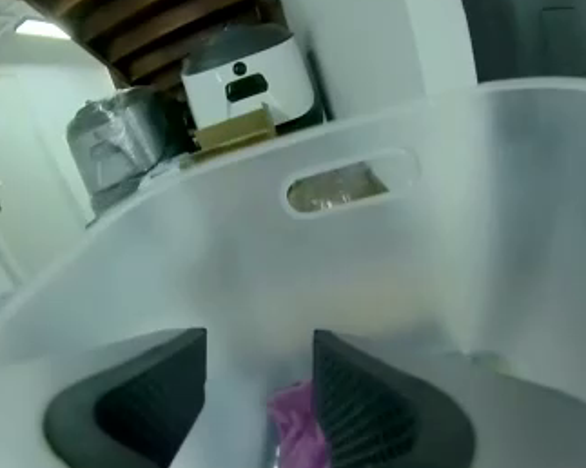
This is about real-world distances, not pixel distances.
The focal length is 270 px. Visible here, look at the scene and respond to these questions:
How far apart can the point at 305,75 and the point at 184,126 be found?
2.749 feet

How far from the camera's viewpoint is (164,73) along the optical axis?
187.9 centimetres

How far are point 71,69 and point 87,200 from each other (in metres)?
1.826

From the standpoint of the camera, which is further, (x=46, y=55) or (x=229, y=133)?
(x=46, y=55)

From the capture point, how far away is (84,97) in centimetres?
273.7

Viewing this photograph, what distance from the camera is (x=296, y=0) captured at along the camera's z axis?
1.036 meters

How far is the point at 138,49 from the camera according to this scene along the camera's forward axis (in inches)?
61.82

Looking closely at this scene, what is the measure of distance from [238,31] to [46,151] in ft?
8.852

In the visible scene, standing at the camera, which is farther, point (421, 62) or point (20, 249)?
point (20, 249)

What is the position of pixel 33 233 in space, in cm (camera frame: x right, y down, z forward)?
(-238.2, 6.6, 190.9)

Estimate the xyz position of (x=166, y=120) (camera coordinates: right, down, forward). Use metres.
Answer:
(-0.658, -0.585, 1.253)

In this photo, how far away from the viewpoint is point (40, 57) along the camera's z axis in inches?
78.35

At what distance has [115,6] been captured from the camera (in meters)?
1.157

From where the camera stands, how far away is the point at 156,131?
1191 millimetres

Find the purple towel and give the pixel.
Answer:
(300,467)

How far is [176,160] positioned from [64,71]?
327.8 centimetres

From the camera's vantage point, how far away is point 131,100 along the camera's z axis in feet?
3.521

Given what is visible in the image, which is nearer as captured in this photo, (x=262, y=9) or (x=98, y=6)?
(x=98, y=6)
